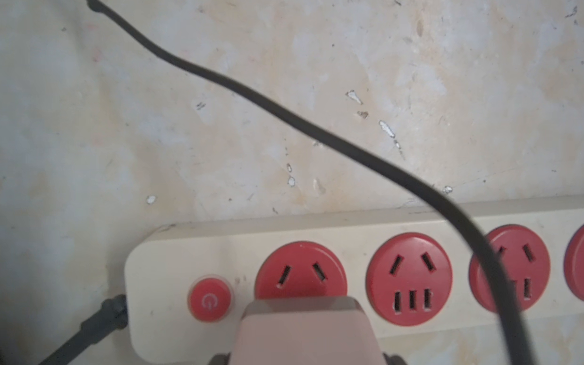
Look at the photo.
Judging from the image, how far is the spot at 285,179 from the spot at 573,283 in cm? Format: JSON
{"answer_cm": 13.1}

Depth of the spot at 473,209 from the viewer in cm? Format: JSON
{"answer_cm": 14.2}

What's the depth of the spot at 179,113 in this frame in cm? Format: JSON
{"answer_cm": 13.8}

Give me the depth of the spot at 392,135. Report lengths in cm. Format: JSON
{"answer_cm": 14.9}

